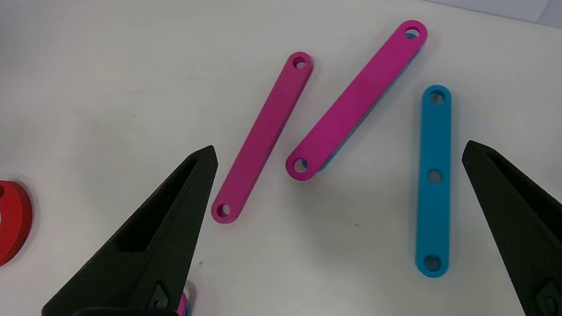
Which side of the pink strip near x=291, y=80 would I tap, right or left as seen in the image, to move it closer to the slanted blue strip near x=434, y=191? Left.
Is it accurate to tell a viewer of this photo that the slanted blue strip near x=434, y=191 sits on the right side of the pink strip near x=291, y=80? Yes.
